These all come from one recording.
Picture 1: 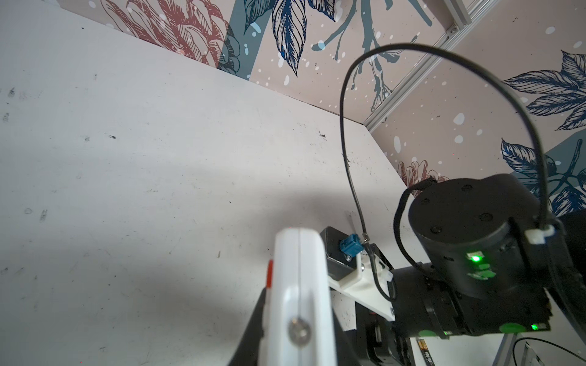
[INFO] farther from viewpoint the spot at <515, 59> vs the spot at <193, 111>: The spot at <515, 59>.
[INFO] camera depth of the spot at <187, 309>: 20 centimetres.
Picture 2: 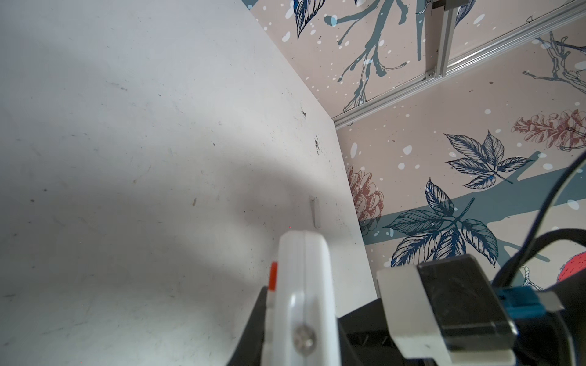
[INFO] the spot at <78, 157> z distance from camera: 13 centimetres.
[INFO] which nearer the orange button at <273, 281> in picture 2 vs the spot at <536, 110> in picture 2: The orange button at <273, 281> in picture 2.
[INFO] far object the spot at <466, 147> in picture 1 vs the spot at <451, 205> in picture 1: The spot at <466, 147> in picture 1.
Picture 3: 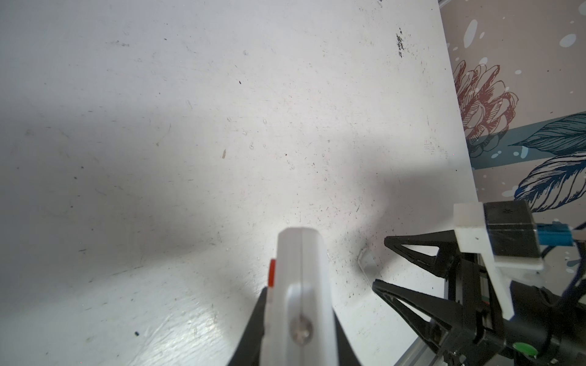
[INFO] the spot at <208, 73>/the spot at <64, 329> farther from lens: The spot at <208, 73>.
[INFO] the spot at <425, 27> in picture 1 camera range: 65 centimetres.
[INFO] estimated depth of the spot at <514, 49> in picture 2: 66 centimetres.
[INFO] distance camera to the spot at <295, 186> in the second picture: 39 centimetres.
